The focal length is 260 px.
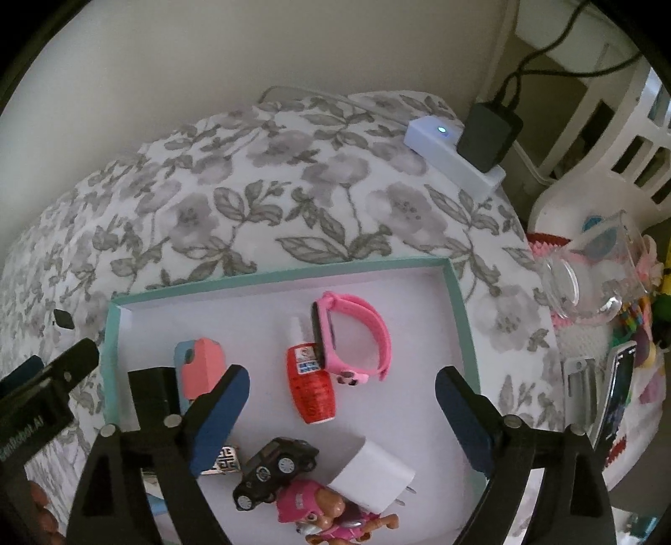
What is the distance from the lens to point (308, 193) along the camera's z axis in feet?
0.742

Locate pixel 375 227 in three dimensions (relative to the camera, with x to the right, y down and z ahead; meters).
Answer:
(0.031, -0.058, 0.214)

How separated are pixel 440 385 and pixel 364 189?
191mm

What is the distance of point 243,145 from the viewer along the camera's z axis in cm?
25.4

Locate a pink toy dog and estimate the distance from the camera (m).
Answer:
[323, 514], 0.115 m

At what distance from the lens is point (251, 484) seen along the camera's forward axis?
0.403 feet

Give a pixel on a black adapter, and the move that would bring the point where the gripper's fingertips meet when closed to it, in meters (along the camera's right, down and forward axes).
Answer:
(490,137), offset (0.131, -0.175, 0.037)

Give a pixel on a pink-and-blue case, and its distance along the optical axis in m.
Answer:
[197, 367], 0.157 m

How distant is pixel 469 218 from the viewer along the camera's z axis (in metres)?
0.220

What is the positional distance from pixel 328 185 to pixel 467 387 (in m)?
0.210

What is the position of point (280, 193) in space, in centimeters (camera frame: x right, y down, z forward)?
(-5.6, -9.6, 22.6)

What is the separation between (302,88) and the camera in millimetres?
292

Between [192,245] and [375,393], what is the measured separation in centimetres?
20.2

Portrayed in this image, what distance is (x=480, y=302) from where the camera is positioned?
0.192 m

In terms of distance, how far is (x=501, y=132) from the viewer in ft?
0.508

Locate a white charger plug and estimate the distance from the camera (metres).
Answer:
(371, 474), 0.129 metres

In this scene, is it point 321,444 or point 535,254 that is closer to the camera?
point 321,444

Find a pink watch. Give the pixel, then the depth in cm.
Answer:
(361, 336), 18.3 cm

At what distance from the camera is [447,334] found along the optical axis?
18.2cm

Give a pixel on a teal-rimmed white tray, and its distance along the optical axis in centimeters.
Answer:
(458, 302), 16.7 centimeters

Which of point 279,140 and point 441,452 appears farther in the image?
point 279,140

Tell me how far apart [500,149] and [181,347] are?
30.7 centimetres

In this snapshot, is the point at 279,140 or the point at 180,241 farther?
the point at 279,140
